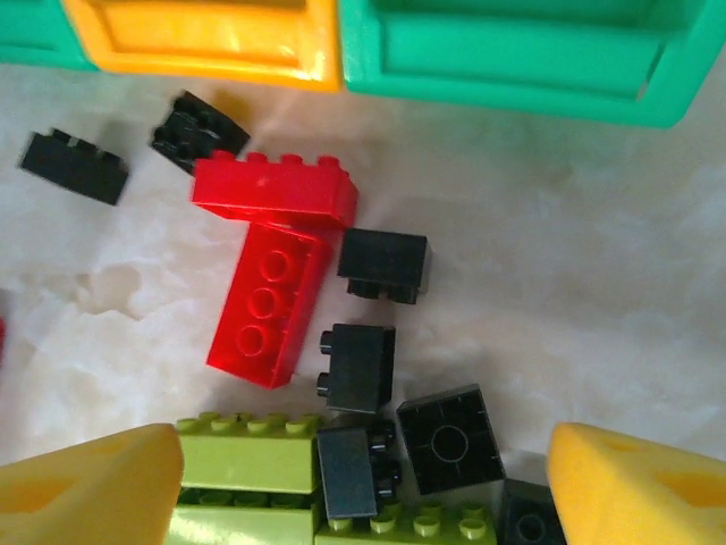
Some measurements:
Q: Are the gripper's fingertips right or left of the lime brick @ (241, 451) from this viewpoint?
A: right
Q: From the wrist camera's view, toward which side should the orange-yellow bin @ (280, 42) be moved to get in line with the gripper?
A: right
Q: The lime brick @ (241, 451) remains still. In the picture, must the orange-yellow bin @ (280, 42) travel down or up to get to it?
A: down
